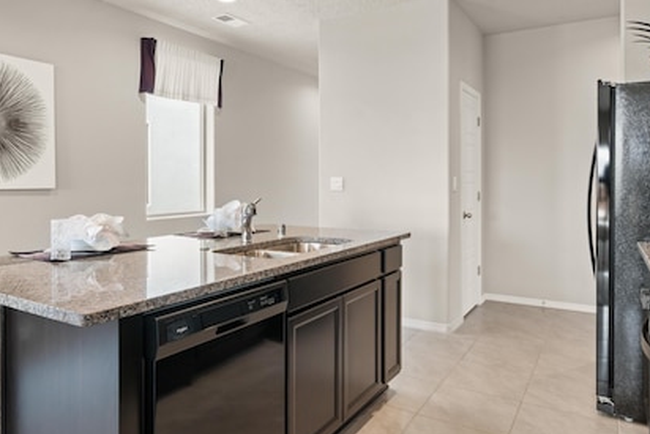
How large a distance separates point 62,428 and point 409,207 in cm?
323

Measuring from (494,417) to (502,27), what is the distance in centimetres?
369

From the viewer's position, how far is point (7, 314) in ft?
5.09

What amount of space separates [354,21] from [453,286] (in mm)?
2533

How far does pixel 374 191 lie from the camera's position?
4.36m

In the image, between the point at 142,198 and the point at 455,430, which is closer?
the point at 455,430

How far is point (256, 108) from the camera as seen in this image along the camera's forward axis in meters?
5.88

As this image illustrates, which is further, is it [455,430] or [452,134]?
[452,134]

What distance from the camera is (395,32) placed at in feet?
13.7

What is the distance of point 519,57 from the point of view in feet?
16.0

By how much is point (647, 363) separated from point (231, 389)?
169cm

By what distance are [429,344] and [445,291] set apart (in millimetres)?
484

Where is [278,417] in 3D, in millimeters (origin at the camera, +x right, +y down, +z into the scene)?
(-178, 745, 1869)

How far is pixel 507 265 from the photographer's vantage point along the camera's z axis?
508 centimetres

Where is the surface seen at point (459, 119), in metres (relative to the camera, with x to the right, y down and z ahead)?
(1.18, -0.87, 4.26)

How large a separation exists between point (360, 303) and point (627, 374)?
4.48 feet

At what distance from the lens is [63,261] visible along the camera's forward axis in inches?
73.3

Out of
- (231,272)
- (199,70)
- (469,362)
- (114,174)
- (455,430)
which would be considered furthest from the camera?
(199,70)

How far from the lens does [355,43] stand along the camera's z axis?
14.4ft

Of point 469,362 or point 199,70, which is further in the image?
point 199,70

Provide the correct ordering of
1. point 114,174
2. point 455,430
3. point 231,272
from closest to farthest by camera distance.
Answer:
point 231,272
point 455,430
point 114,174

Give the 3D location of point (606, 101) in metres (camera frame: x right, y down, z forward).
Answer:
(1.45, -0.60, 2.52)

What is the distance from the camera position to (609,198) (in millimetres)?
2529
